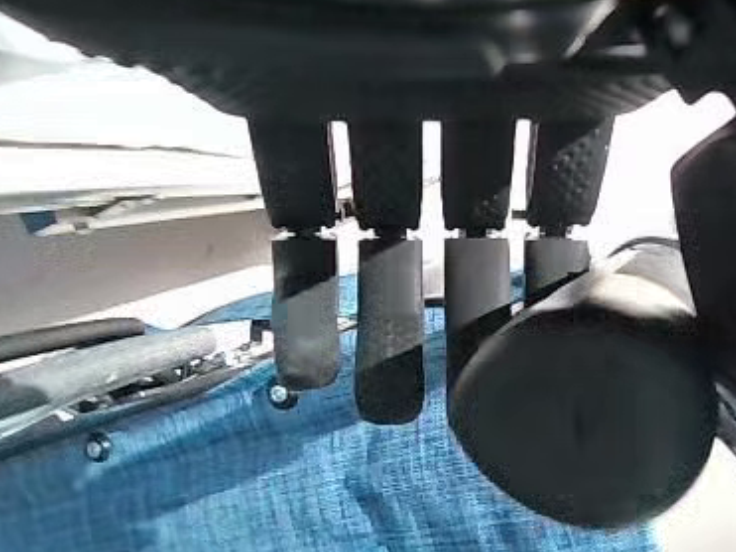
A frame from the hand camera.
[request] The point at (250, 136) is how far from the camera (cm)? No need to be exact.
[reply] 12 cm
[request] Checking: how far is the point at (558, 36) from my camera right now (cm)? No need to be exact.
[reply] 7 cm
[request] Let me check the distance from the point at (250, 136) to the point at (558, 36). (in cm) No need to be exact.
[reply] 7 cm
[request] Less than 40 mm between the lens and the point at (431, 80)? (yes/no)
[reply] No
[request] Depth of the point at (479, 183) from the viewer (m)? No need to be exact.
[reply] 0.13 m
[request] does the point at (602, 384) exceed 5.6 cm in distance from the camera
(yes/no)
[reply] Yes
